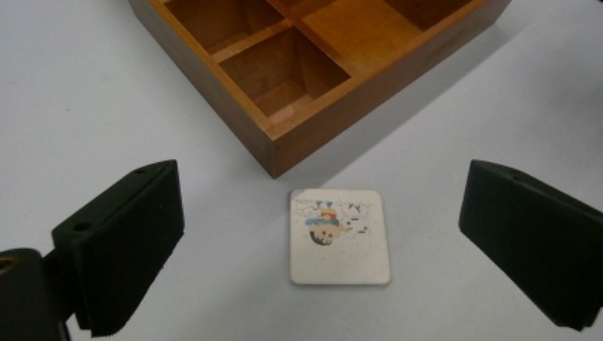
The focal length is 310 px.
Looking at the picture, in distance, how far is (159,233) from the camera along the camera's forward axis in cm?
8.3

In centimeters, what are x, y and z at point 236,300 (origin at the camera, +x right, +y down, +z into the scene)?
(-3.6, 7.2, 17.0)

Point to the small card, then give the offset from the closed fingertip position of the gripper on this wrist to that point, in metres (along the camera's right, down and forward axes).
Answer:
[340,236], offset (0.013, 0.037, 0.073)

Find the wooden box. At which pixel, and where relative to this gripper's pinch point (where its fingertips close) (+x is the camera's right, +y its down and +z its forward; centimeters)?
[313, 64], offset (-0.2, -7.2, 9.2)

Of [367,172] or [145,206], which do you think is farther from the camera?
[367,172]

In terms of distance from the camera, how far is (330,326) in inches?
6.60

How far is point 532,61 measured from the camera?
0.266 meters

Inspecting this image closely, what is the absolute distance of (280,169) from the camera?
19.5 centimetres

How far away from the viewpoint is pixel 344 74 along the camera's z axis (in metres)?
0.183

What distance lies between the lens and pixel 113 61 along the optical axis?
0.238 m

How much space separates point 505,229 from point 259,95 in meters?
0.182

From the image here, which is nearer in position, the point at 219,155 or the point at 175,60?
the point at 219,155

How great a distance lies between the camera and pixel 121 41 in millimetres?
247

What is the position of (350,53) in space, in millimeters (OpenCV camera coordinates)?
(40, -97, 253)

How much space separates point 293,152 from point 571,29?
30.1cm

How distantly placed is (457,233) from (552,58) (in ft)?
0.652

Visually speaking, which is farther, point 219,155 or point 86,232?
point 219,155

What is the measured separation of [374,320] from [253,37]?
180 millimetres

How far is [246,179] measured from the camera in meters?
0.202
